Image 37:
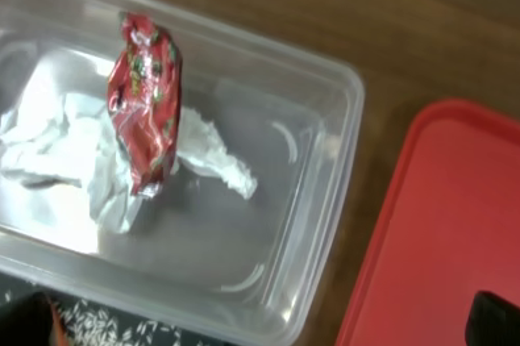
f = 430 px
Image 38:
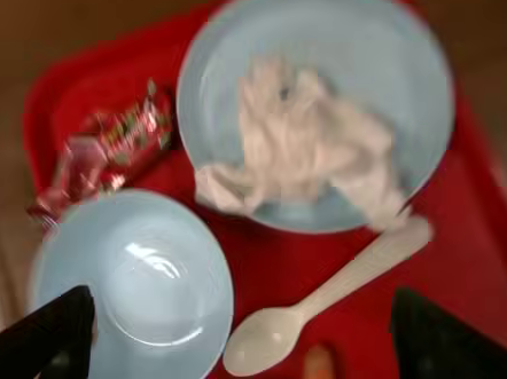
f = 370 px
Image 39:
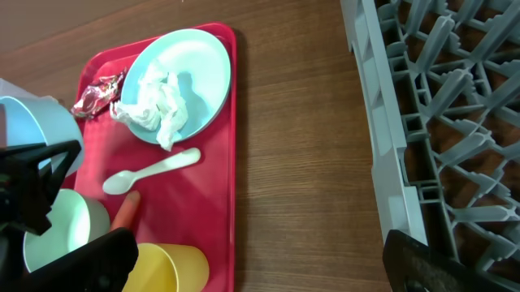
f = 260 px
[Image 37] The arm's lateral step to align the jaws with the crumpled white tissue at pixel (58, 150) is 0.157 meters left.
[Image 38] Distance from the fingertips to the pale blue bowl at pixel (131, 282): 0.175 meters.
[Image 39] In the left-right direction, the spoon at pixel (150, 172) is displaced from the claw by 0.152 meters left.
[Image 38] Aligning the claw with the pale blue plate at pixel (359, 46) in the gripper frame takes 0.084 meters right and 0.037 meters up.
